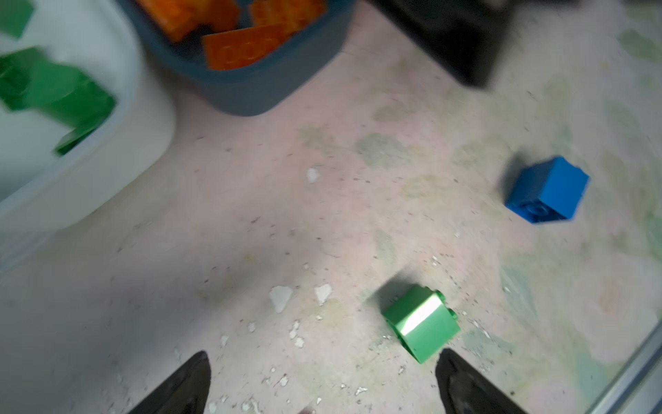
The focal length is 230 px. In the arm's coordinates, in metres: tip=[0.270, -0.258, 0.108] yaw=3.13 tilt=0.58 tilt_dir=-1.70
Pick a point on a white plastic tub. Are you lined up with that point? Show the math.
White plastic tub: pixel (51, 188)
Going straight down, the gripper lands at: (310, 304)
Gap right in the picture ≈ -0.147 m
Gap up in the picture ≈ 0.075 m
Picture right, in the arm's axes = (cos(yaw), sin(yaw)) = (cos(3.13), sin(3.13)) = (-1.000, 0.012)
Picture up, in the arm's axes = (-sin(yaw), cos(yaw)) = (-0.012, -1.000)
Move = gap right × picture right + gap up × picture up = -0.147 × (-1.000, 0.012) + 0.075 × (-0.012, -1.000) = (0.146, -0.077) m
Goal = tip + move = (0.270, -0.258) + (0.146, -0.077) = (0.416, -0.335) m
Length of the move = √(0.146² + (-0.077)²) = 0.165 m
Lined up (within 0.02 m)? 0.165 ≥ 0.02, so no
